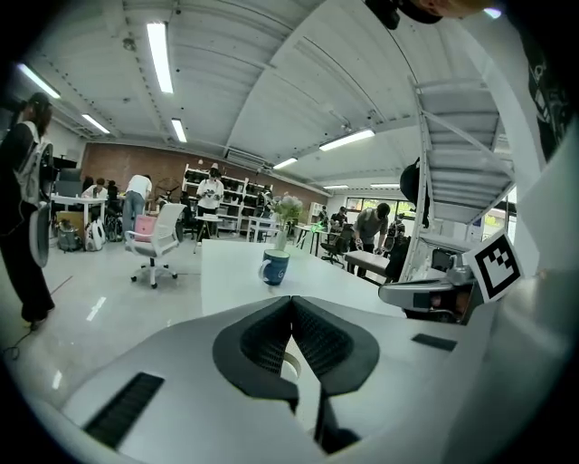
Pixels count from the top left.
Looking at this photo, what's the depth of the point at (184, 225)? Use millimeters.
3566 millimeters
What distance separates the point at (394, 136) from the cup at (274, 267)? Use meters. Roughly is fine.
4.05 meters
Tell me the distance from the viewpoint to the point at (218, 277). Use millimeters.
447 millimeters
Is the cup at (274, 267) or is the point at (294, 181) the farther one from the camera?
the point at (294, 181)
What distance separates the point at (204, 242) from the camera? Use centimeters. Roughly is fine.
83 centimeters
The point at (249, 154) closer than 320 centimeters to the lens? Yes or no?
no
